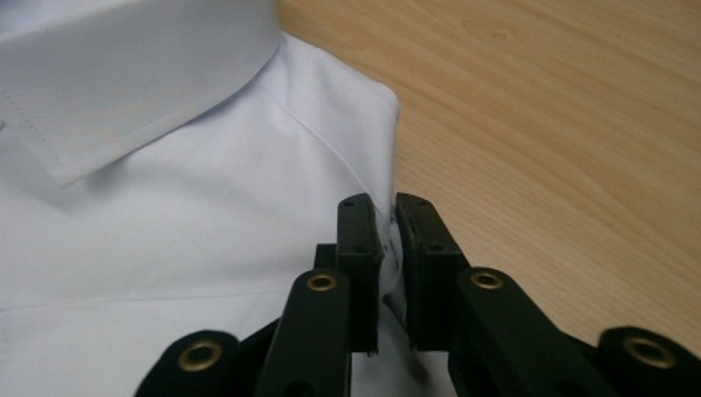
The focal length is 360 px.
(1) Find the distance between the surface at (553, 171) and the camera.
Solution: 0.171 metres
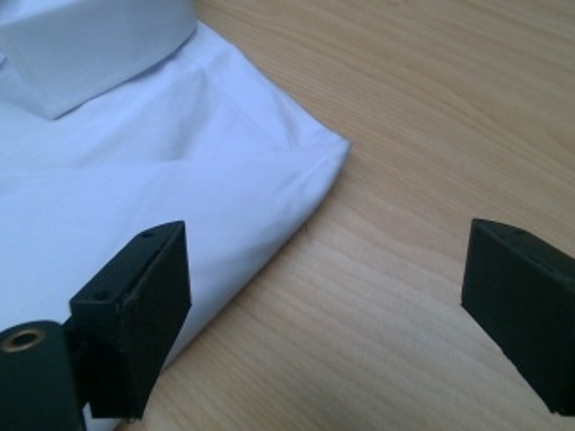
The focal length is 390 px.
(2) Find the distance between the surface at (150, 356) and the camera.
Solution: 0.074 metres
